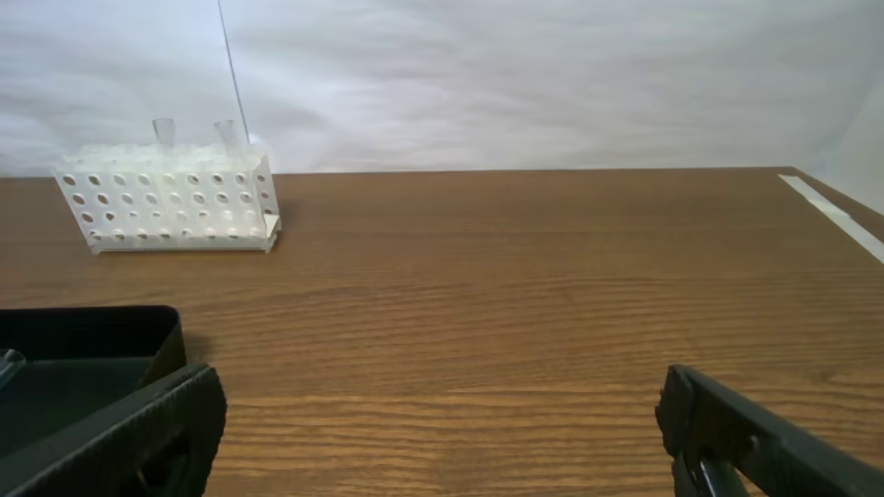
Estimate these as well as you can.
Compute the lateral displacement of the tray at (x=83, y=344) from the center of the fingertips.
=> Left 10.5 in
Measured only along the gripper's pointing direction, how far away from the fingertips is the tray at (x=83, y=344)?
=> Around 5.7 in
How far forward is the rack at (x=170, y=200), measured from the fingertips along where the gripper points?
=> Around 11.6 in
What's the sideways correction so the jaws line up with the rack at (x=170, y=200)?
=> Left 10.9 in
